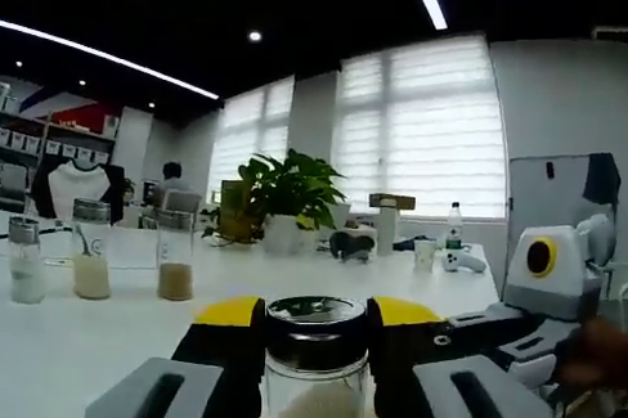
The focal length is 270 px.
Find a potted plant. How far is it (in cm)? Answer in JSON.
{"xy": [294, 192], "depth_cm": 89.2}
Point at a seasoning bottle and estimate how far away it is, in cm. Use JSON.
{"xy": [92, 214], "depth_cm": 23.5}
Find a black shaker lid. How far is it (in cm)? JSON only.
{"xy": [317, 333], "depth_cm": 8.8}
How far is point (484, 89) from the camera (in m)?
1.98
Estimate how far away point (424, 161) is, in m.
2.25
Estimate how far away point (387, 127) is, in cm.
251.0
